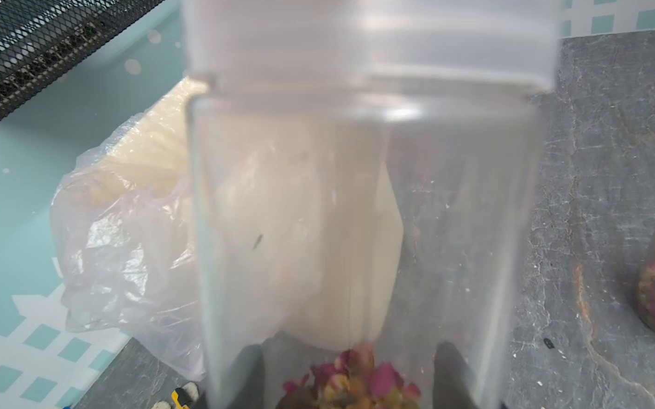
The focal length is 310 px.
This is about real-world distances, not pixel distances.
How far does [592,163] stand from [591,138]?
0.042m

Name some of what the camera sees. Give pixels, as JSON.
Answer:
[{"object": "jar", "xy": [360, 185]}]

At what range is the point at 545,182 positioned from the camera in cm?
36.2

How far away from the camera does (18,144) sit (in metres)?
0.443

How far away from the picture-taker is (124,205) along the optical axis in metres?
0.162

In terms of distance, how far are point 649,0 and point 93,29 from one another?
764 mm

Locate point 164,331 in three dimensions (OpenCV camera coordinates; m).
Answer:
(-0.083, 0.060, 0.168)

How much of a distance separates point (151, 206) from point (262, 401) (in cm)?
12.3

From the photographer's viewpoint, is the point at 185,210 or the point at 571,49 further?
the point at 571,49

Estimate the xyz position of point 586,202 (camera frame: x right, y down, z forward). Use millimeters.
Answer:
(288, -2, 326)

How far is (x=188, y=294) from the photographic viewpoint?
15.7 cm

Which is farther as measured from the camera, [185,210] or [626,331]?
[626,331]

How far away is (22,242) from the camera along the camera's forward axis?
0.466 m

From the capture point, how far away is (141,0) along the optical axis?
0.353 metres

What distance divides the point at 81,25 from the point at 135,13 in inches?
2.14

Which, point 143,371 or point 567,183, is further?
point 143,371

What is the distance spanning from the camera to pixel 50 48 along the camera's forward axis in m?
0.312

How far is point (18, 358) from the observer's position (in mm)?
491
